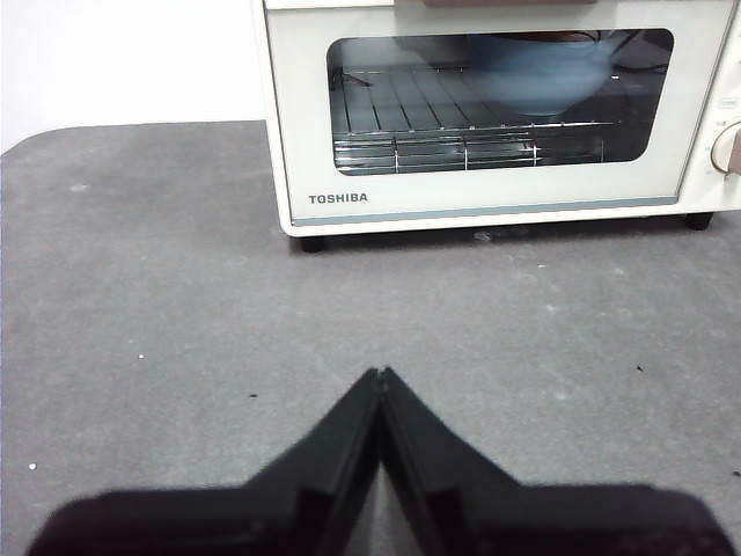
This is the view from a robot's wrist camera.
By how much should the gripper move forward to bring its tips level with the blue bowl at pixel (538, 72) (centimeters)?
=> Roughly 24.8 cm.
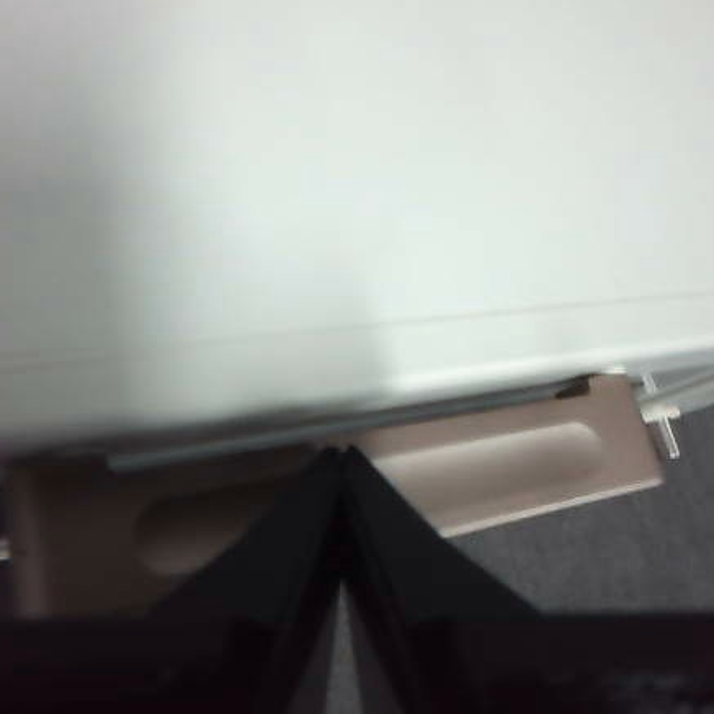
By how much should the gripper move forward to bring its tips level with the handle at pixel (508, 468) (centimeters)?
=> Roughly 2.7 cm.
